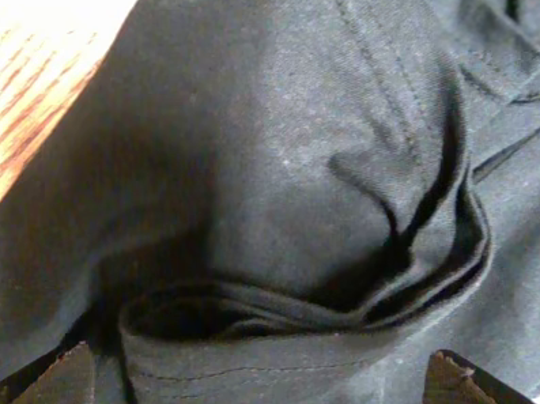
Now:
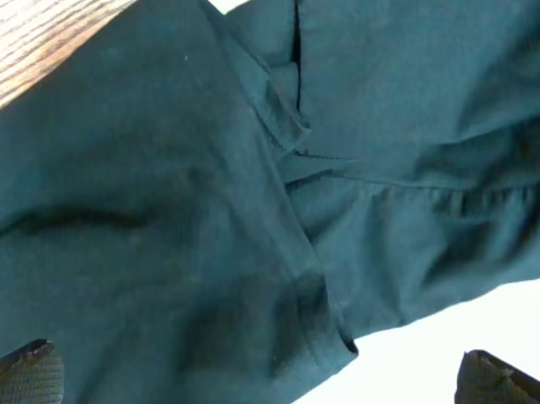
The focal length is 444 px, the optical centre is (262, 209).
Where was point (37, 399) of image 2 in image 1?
on the gripper
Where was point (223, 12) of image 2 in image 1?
out of view
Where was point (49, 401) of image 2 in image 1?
on the gripper
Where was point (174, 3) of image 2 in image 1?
out of view
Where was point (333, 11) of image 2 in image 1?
out of view
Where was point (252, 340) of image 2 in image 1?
out of view
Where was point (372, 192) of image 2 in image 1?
out of view
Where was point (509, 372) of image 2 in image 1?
on the gripper
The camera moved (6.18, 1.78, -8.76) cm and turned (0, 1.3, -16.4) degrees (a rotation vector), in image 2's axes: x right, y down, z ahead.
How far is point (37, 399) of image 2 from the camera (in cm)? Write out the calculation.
In image 1: it moves with the camera, so can't triangulate
Estimated depth ~ 8.7 cm
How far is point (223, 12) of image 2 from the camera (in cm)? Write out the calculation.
In image 1: out of view, so can't triangulate
Estimated depth ~ 21.0 cm
